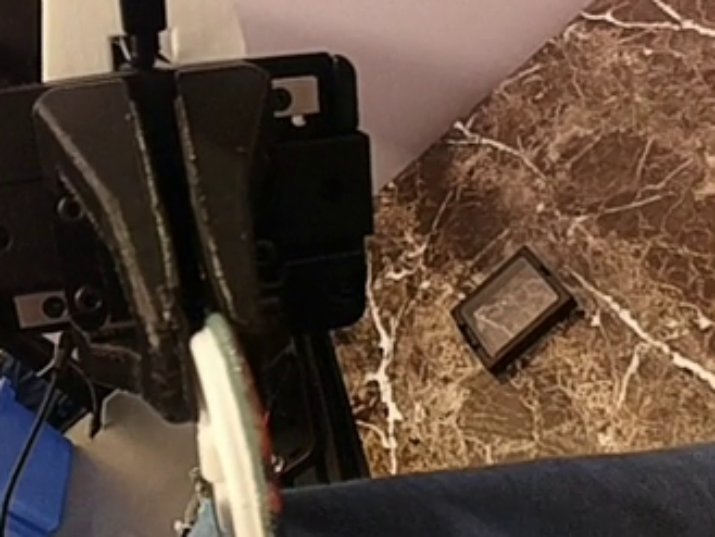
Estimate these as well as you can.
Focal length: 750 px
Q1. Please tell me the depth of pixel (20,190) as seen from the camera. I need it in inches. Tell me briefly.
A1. Pixel (20,190) lies at roughly 6.1 in from the camera.

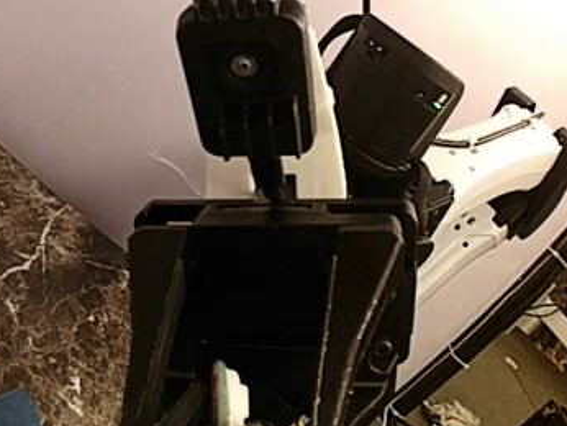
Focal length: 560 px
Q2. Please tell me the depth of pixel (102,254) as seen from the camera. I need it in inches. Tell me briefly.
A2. Pixel (102,254) lies at roughly 25.3 in from the camera.

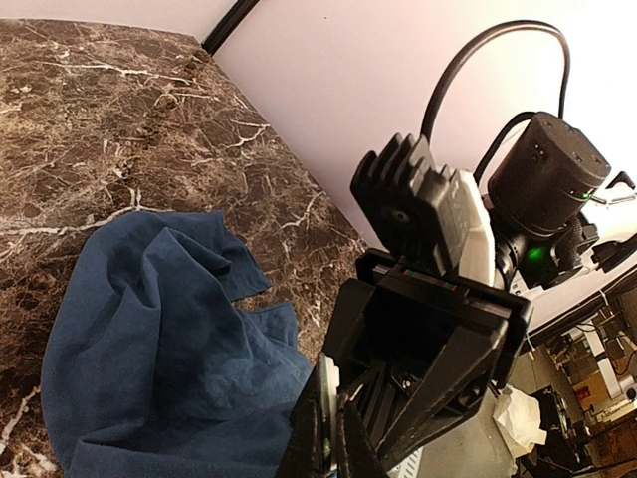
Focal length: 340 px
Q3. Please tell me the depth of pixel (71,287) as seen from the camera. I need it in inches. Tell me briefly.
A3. Pixel (71,287) lies at roughly 6.9 in from the camera.

